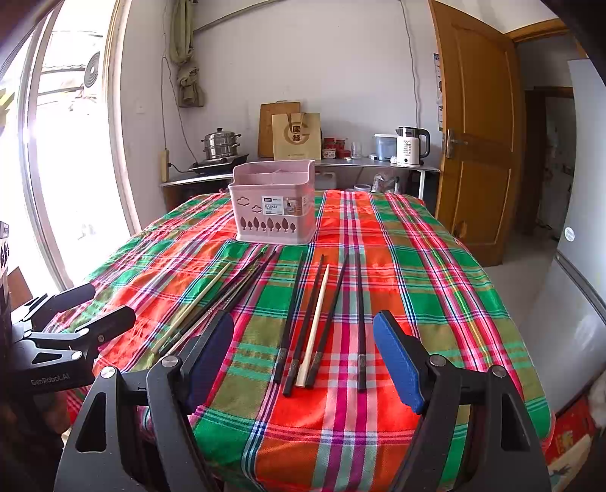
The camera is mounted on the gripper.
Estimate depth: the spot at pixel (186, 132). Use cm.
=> 156.3 centimetres
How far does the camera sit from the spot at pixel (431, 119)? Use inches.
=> 53.6 inches
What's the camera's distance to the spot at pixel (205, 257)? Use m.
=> 0.390 metres
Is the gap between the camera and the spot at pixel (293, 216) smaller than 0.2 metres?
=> No
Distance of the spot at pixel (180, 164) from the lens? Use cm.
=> 156.0 centimetres
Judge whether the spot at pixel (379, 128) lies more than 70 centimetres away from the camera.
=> Yes
